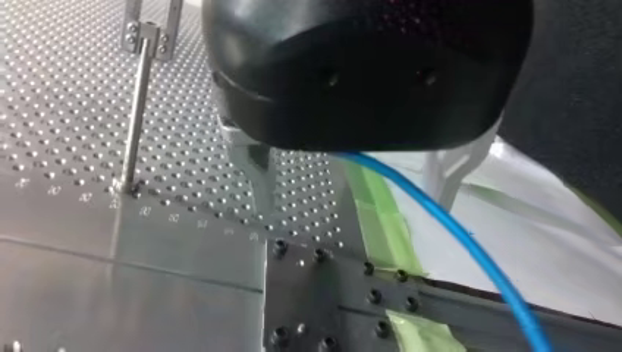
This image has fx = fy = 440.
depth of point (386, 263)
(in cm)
About 36.6 cm
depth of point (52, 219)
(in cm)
About 28.1 cm
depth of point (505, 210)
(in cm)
About 57.7 cm
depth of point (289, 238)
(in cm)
About 34.9 cm
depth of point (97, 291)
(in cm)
About 24.9 cm
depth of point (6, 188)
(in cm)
About 29.0 cm
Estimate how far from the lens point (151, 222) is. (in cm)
About 31.1 cm
